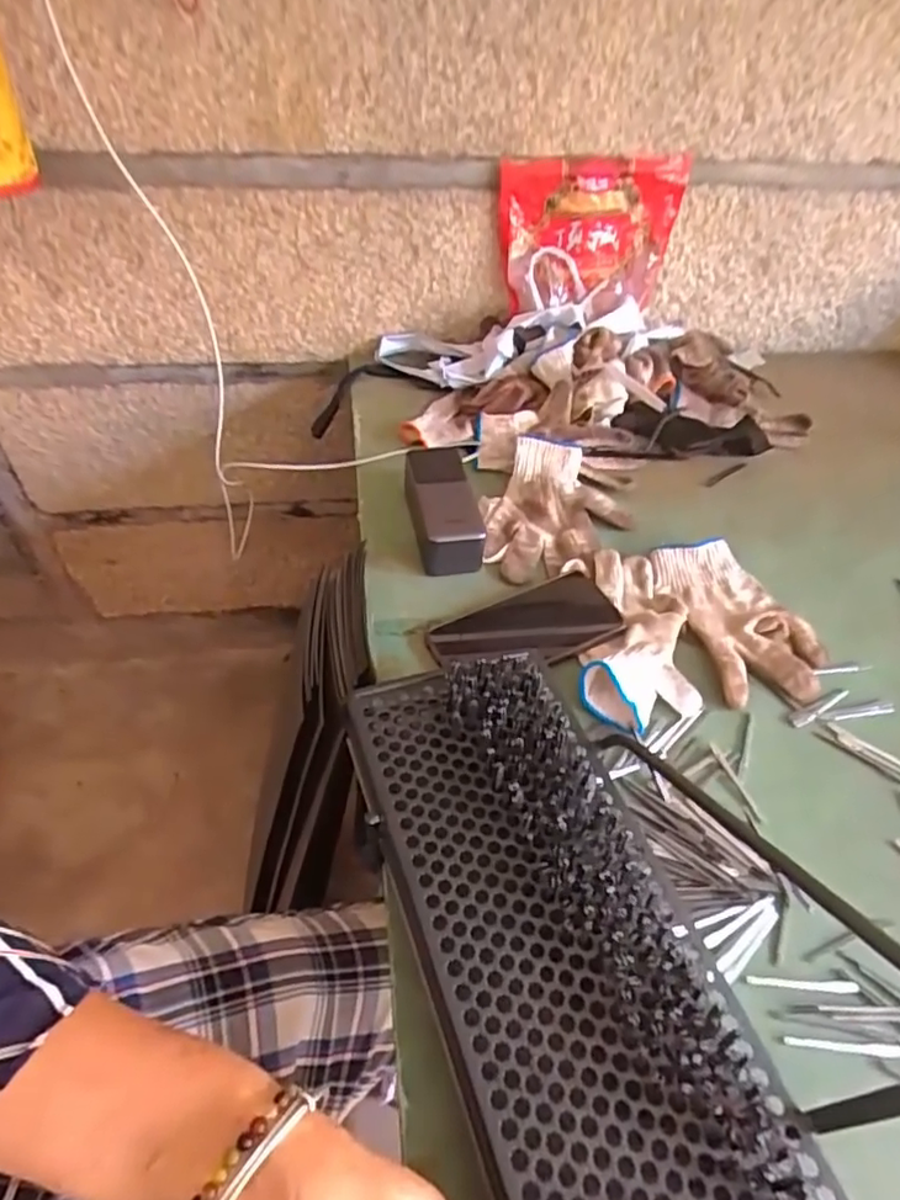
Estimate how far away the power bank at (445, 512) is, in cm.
65.7
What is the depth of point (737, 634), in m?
0.603
